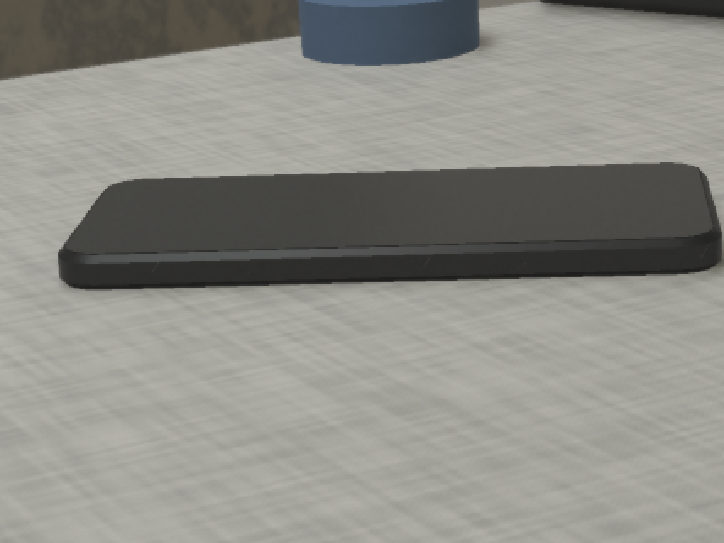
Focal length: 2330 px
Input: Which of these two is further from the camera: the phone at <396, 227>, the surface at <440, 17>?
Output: the surface at <440, 17>
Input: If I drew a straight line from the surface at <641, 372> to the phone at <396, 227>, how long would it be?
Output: 95 mm
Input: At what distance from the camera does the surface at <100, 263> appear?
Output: 509 mm
